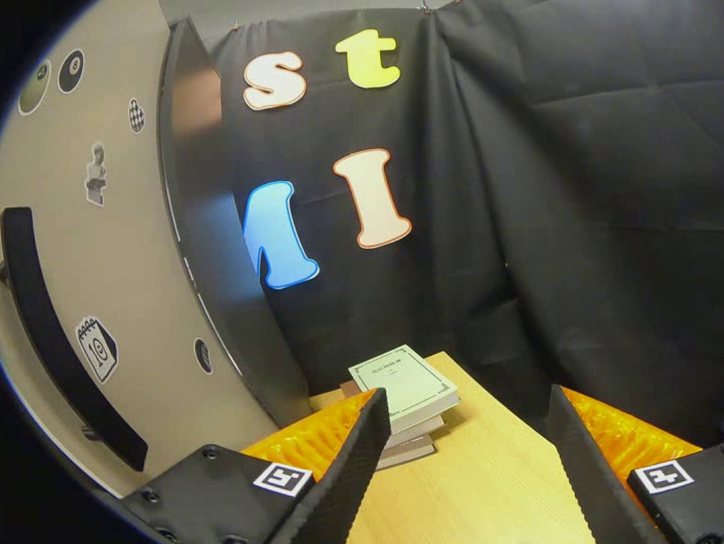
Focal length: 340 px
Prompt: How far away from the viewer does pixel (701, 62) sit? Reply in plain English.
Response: From the viewpoint of this photo, pixel (701, 62) is 11.4 cm away.

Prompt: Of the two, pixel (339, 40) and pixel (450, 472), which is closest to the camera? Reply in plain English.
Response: Checking pixel (339, 40) against pixel (450, 472), the one with less depth is pixel (450, 472).

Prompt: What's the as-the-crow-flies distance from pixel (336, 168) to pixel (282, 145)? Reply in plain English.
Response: The actual distance between pixel (336, 168) and pixel (282, 145) is close to 8.3 cm.

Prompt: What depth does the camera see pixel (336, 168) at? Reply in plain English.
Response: Pixel (336, 168) sits 42.0 cm from the camera.

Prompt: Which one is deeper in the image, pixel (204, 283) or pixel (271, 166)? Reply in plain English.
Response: Between pixel (204, 283) and pixel (271, 166), the one that lies farther from the camera is pixel (271, 166).

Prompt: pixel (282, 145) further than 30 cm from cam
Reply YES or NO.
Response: YES

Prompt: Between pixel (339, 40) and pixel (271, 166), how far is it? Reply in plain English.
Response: In the real scene, pixel (271, 166) and pixel (339, 40) are separated by 25.3 cm, point to point.

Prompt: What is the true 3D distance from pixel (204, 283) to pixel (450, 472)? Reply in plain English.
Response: Measured point to point, pixel (204, 283) and pixel (450, 472) are 26.1 cm apart.

